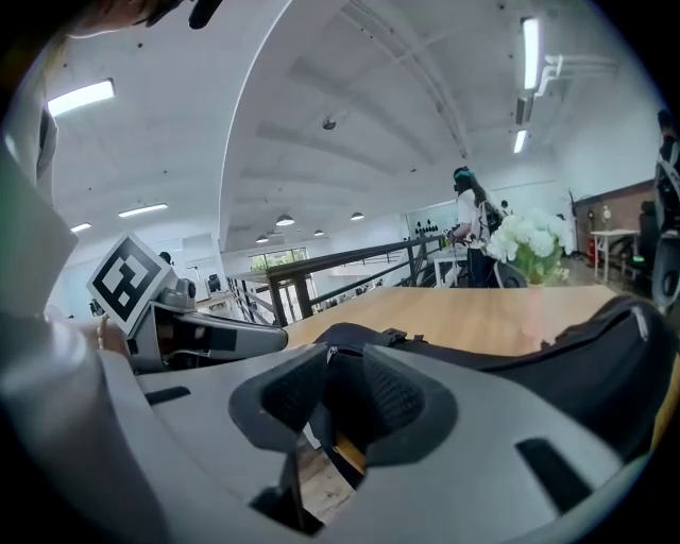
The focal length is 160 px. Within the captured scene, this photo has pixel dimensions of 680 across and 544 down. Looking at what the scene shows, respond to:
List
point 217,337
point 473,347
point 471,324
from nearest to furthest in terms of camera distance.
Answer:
point 217,337 → point 473,347 → point 471,324

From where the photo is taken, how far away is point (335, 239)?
22.422 feet

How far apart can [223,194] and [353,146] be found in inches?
128.74

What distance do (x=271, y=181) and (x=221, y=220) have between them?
1.949m

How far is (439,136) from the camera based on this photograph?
3093 mm

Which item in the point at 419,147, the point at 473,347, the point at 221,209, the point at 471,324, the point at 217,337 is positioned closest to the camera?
the point at 217,337

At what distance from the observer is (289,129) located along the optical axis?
2.534m

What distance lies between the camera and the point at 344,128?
2801mm

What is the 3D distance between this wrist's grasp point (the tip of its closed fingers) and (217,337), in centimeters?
9.8

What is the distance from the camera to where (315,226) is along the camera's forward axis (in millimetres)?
6909

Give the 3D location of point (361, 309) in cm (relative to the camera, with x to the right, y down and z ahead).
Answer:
(9.2, 18.8, 70.7)

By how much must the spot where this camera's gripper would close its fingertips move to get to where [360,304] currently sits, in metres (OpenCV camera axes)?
(0.103, 0.127, 0.671)

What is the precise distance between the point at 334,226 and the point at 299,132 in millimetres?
4423

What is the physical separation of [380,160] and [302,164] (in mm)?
2359

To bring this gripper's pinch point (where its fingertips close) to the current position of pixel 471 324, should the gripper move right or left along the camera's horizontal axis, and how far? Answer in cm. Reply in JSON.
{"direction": "right", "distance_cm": 38.5}

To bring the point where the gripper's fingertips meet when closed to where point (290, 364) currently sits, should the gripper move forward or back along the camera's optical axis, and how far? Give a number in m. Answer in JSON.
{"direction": "back", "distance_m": 0.032}

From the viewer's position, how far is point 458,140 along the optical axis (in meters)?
2.978

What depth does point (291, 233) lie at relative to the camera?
22.256ft

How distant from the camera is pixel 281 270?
2.528 feet

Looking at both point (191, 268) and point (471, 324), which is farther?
point (191, 268)

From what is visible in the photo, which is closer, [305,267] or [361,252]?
[305,267]

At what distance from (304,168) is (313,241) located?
3.283m

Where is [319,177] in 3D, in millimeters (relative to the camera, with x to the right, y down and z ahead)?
(-694, -2845, 4653)

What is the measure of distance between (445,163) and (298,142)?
15.871 feet

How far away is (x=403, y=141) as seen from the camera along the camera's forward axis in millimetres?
3421

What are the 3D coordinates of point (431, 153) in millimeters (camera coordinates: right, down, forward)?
(2789, -3530, 3934)

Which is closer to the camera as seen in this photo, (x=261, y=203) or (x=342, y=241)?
(x=261, y=203)
